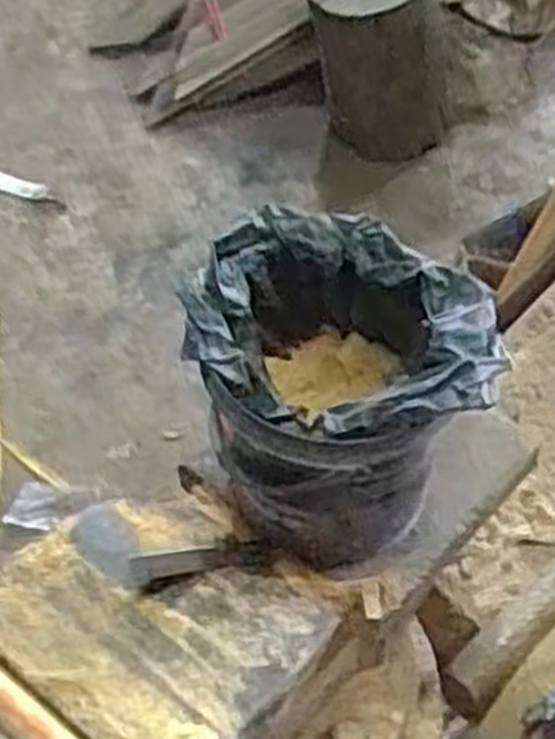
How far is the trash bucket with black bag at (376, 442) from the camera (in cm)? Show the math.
Opposite edges: (340, 213), (340, 573)
True size ≈ 18.1 cm
Apparent size = 573 - 213 = 360 px
Focal length ≈ 1050 px
Depth = focal length × true size / apparent size = 1050 × 18.1 / 360 = 52.8 cm
